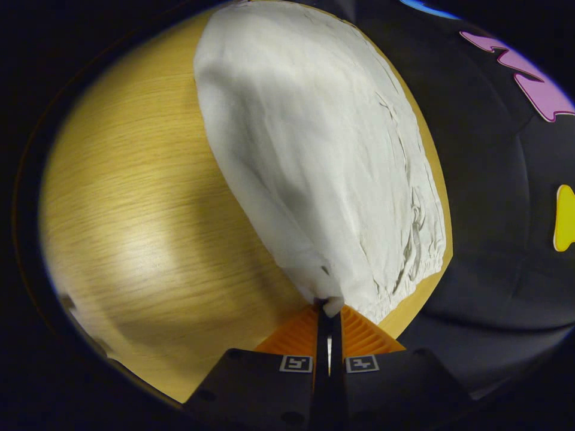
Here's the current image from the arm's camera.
Check which of the spot at (480,221) and the spot at (305,216) is farther from the camera. Format: JSON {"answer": "spot at (480,221)"}
Check which of the spot at (359,222) and the spot at (371,328) is farther from the camera. Format: JSON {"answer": "spot at (359,222)"}
Check which of the spot at (461,154) and the spot at (260,282) is farther from the camera. Format: JSON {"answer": "spot at (461,154)"}
